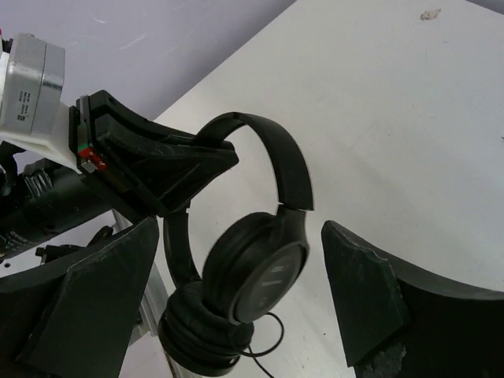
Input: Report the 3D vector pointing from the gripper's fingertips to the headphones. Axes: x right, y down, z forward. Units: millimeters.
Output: (8, 21, 16)
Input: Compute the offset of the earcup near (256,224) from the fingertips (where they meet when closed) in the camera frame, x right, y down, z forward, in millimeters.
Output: (9, 1, 27)
